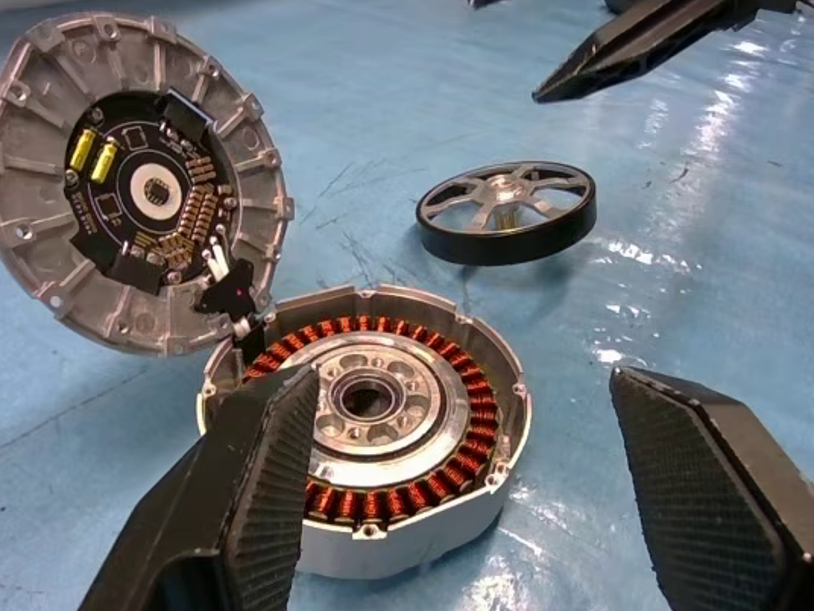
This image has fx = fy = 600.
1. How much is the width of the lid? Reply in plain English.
The lid has a width of 88 millimetres.
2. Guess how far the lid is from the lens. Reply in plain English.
The lid has a depth from the camera of 161 millimetres.
